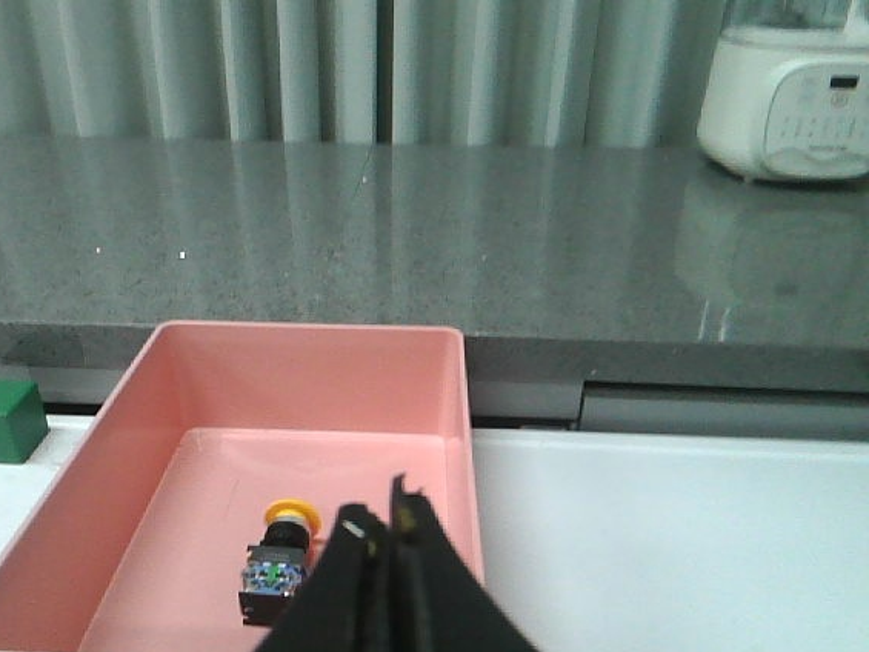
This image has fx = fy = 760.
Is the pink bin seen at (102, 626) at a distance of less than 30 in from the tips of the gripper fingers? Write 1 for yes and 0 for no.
1
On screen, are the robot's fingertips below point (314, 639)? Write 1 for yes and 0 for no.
0
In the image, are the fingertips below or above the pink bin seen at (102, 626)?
above
